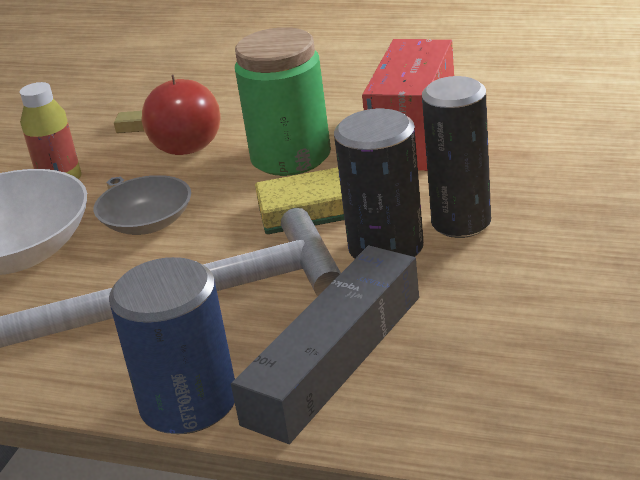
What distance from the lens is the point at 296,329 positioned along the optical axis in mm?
830

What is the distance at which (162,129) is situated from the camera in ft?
3.705

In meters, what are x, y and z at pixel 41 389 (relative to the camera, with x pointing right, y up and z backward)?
(-0.217, -0.116, -0.872)

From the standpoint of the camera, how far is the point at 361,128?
91.2cm

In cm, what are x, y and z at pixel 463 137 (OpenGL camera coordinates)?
(11.8, 8.4, -92.3)

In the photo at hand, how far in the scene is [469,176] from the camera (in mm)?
943

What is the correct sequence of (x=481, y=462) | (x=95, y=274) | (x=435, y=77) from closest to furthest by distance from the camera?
(x=481, y=462)
(x=95, y=274)
(x=435, y=77)

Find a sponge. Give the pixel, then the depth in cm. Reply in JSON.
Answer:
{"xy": [301, 195], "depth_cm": 102.4}

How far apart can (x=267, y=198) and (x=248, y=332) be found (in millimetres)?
168

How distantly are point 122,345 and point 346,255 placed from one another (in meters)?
0.261

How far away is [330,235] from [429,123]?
0.147 m

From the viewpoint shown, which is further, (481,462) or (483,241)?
(483,241)

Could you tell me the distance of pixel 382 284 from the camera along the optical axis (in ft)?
2.837

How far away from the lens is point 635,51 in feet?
4.113

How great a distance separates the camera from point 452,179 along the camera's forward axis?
3.100ft

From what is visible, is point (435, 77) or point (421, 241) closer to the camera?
point (421, 241)

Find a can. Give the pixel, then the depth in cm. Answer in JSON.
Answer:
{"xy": [379, 181], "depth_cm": 90.5}

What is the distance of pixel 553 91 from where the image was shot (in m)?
1.195

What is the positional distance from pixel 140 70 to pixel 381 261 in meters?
0.595
